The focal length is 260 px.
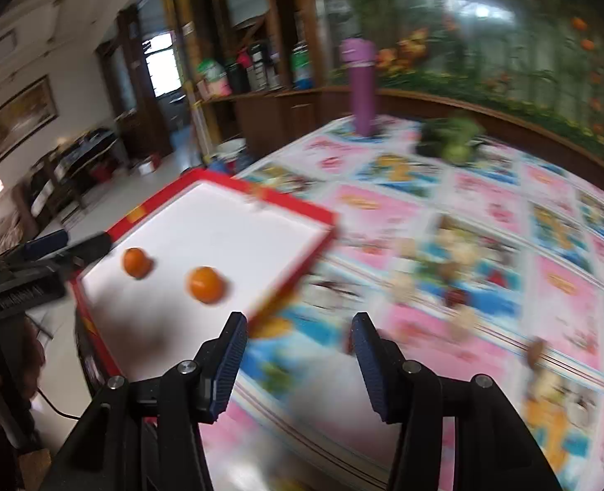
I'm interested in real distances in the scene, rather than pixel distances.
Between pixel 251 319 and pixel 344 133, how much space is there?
48.1 centimetres

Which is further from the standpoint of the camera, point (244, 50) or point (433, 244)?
point (244, 50)

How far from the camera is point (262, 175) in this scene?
0.397 meters

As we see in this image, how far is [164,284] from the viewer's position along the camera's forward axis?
0.239 meters

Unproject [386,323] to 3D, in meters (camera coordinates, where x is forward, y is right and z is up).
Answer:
(0.193, 0.069, -0.063)

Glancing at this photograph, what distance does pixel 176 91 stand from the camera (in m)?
3.851

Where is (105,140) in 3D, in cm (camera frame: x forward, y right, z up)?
(246.0, -262.9, 142.9)

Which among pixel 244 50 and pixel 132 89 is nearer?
pixel 244 50

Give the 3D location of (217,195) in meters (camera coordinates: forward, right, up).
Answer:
(0.357, -0.123, 0.074)

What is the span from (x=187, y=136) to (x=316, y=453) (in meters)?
4.259

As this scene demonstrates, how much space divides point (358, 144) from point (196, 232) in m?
0.352

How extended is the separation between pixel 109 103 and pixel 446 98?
5.036 meters

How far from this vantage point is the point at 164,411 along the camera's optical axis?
0.167 feet

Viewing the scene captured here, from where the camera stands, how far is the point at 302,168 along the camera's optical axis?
16.32 inches

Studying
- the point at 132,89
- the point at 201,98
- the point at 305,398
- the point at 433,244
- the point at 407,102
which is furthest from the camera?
the point at 132,89

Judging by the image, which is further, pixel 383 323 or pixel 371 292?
pixel 371 292

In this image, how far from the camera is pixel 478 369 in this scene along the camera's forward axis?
145 millimetres

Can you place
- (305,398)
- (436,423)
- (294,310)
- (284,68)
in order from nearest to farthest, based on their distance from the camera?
1. (436,423)
2. (305,398)
3. (294,310)
4. (284,68)

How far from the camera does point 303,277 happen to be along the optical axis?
0.239m

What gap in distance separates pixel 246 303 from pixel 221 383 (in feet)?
0.494

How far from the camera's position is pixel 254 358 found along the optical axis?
0.601 ft

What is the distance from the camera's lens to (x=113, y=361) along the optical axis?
0.166m

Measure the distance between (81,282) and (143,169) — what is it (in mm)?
3158
